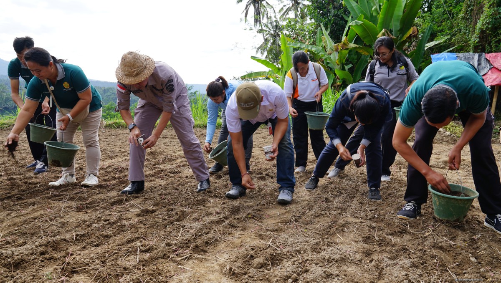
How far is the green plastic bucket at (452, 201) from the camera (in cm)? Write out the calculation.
Opposite edges: (431, 194), (479, 195)
Real span ≈ 34.4 cm
Span in pixels = √((479 − 431)² + (195 − 194)²) = 48 px
Focal length ≈ 340 px
Depth = focal length × real span / span in pixels = 340 × 34.4 / 48 = 243.7 cm
